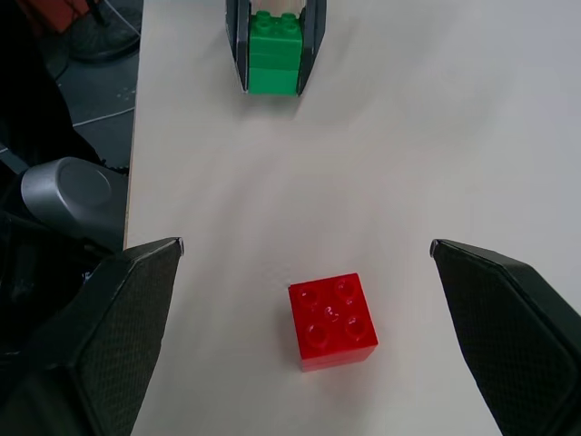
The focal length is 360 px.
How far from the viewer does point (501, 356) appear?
0.229ft

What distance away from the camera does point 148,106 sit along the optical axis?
0.26 metres

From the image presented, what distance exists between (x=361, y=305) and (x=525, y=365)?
0.08m

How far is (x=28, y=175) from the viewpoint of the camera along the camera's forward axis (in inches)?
13.61

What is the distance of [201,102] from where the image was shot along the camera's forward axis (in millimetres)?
255

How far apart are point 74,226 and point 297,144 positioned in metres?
0.26

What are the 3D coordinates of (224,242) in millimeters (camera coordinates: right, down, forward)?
(-34, 14, 194)

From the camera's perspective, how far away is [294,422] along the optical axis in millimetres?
148

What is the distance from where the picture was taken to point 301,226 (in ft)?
0.65

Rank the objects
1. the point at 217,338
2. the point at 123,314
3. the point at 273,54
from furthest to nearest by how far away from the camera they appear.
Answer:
1. the point at 273,54
2. the point at 217,338
3. the point at 123,314

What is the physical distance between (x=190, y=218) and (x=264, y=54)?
10.4 cm

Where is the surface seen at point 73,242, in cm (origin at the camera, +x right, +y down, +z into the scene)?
(-21.2, 2.7, 35.1)

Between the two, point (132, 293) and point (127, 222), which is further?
point (127, 222)

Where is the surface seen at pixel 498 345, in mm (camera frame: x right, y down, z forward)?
(42, 26, 71)

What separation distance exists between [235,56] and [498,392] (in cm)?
20.4

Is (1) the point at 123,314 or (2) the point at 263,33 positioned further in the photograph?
(2) the point at 263,33

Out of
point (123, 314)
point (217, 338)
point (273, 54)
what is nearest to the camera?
point (123, 314)

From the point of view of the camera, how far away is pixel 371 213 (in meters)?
0.20

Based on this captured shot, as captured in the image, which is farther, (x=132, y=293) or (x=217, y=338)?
(x=217, y=338)

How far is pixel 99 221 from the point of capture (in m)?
0.37

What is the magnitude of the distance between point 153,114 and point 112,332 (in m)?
0.22

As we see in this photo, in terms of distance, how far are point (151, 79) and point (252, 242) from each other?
0.17 meters

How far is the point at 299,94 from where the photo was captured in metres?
0.23
